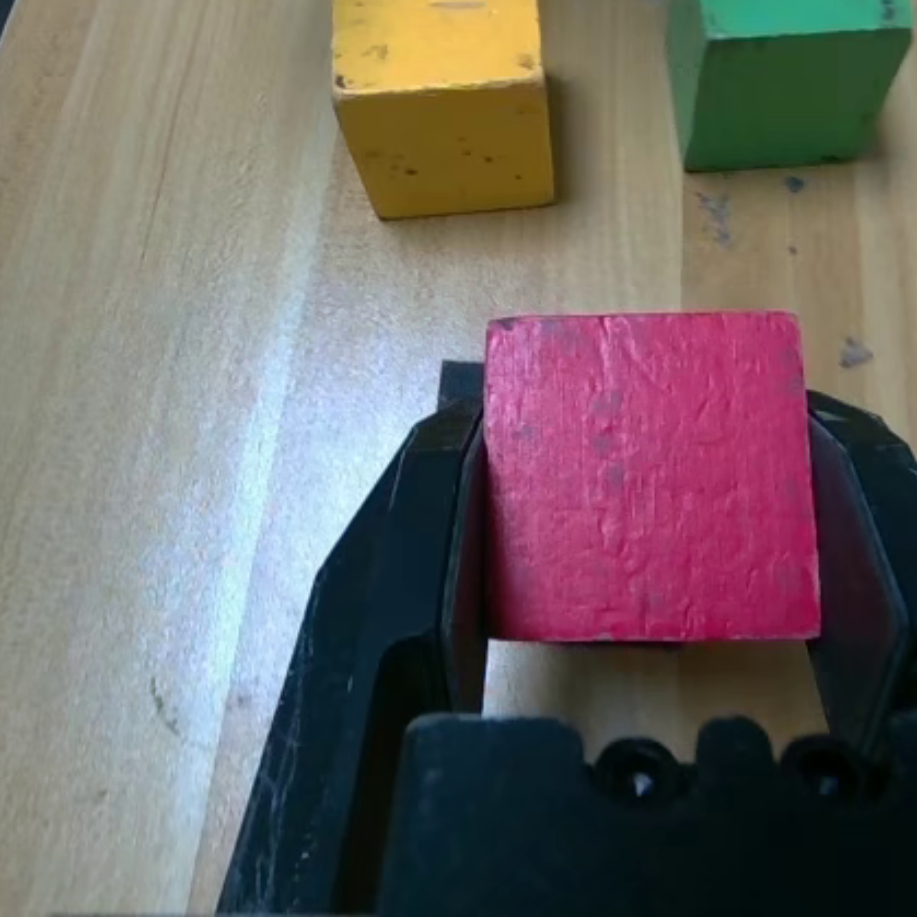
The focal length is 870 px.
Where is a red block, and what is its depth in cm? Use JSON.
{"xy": [646, 473], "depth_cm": 10.6}
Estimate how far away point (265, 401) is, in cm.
17.4
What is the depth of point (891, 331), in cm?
17.6
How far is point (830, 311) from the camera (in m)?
0.178
